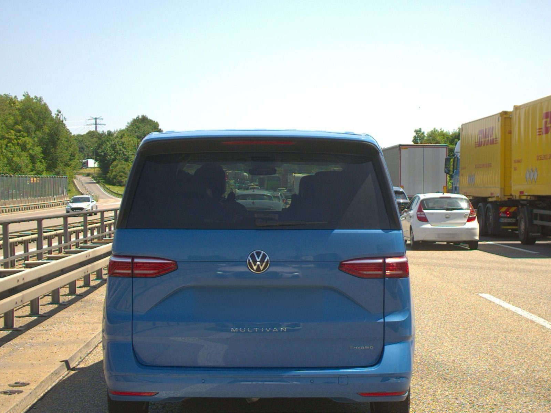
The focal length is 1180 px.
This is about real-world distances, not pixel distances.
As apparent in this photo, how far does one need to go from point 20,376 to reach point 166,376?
2732 mm

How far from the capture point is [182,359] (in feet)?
22.1

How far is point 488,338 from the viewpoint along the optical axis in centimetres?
1216

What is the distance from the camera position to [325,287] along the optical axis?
264 inches

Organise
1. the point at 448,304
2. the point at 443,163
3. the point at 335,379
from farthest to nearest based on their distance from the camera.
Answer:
the point at 443,163 → the point at 448,304 → the point at 335,379

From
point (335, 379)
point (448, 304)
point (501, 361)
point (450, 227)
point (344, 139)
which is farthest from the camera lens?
point (450, 227)

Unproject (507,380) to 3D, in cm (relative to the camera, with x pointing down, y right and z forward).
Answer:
(140, 188, 953)

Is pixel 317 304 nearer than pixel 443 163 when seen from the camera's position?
Yes

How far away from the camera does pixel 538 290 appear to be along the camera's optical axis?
1811 cm

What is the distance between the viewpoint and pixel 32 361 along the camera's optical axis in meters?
9.93

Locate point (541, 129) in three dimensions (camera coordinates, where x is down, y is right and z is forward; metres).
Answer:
(-2.11, 7.34, 32.47)

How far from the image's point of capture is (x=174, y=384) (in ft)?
21.7

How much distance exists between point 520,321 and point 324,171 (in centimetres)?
762

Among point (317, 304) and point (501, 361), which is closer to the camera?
point (317, 304)

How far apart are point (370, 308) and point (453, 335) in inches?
235

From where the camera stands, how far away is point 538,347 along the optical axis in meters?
11.5

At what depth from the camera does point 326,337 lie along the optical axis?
671 cm

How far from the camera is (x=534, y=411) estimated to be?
818cm

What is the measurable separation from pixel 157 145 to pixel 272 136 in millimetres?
913

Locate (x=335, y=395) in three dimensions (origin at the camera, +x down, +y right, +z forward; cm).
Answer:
(106, 34, 663)

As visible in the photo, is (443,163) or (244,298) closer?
(244,298)

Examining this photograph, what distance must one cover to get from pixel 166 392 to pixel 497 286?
1297 centimetres

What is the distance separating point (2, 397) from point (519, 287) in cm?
1207
